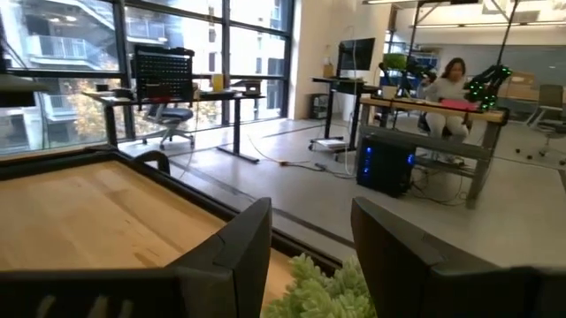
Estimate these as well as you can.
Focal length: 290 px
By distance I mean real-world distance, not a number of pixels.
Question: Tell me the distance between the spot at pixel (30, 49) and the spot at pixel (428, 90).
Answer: ~407 centimeters

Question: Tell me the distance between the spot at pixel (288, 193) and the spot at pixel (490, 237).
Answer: ~163 centimeters

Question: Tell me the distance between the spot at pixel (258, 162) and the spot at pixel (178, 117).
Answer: ~103 centimeters

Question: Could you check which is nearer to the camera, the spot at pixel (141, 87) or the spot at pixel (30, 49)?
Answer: The spot at pixel (141, 87)

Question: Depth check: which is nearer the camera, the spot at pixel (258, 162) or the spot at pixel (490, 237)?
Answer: The spot at pixel (490, 237)

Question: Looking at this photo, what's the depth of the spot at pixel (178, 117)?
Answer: ~320 centimeters

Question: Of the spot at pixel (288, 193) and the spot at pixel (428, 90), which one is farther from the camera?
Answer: The spot at pixel (428, 90)

